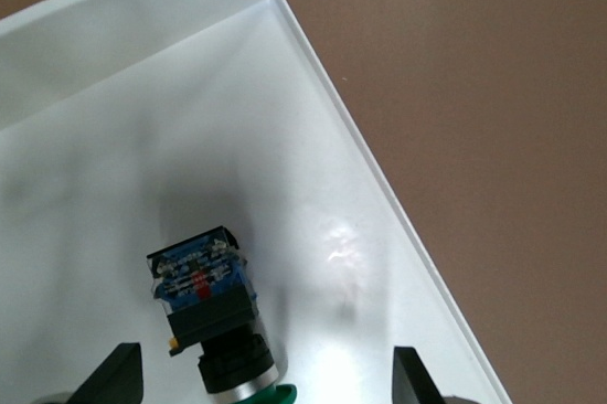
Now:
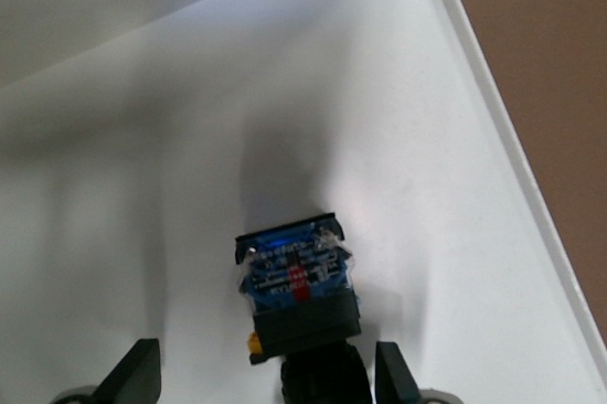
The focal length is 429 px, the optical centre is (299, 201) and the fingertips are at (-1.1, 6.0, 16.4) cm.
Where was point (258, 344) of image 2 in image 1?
[174, 338]
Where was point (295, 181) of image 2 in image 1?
[203, 204]
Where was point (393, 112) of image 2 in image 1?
[277, 144]
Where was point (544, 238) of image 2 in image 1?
[408, 234]
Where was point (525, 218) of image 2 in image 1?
[389, 218]
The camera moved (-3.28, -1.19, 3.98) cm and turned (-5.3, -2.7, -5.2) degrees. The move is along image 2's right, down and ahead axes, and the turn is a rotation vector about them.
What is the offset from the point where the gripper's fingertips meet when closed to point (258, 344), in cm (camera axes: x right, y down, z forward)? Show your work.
Match in image 1: (174, 338)
Lens distortion: small
Corrected for the turn = (174, 338) rotated by (5.3, 2.7, 5.2) degrees = (189, 284)
Parallax in x = 189 - 258 = -69 px
Pixels from centre = 189 - 299 = -110 px
Depth = (focal length × move right - pixels from centre × move ahead) / parallax = (429 × (-3.28) - (-110) × 3.98) / (-69) = (-1407.12 - (-437.8)) / (-69) = -969.32 / (-69) = 14.0 cm
Right of the camera = (x - centre x) × depth / focal length = (258 - 299) × 14.0 / 429 = -1.3 cm
Down from the camera = (y - centre y) × depth / focal length = (344 - 201) × 14.0 / 429 = 4.7 cm
From the fingertips = (right, down, depth) - fingertips = (-1.3, 4.7, 14.0) - (-1.1, 6.0, 16.4) = (-0.2, -1.3, -2.4) cm
Between the fingers? maybe
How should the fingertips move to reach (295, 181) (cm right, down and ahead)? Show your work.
Match in image 1: (203, 204)
Lens distortion: small
Corrected for the turn = (203, 204) rotated by (5.3, 2.7, 5.2) degrees = (226, 157)
Parallax in x = 226 - 295 = -69 px
Pixels from centre = 226 - 299 = -73 px
Depth = (focal length × move right - pixels from centre × move ahead) / parallax = (429 × (-3.28) - (-73) × 3.98) / (-69) = (-1407.12 - (-290.54)) / (-69) = -1116.58 / (-69) = 16.2 cm
Right of the camera = (x - centre x) × depth / focal length = (295 - 299) × 16.2 / 429 = -0.2 cm
Down from the camera = (y - centre y) × depth / focal length = (181 - 201) × 16.2 / 429 = -0.8 cm
From the fingertips = (right, down, depth) - fingertips = (-0.2, -0.8, 16.2) - (-1.1, 6.0, 16.4) = (0.9, -6.8, -0.2) cm
Between the fingers? no
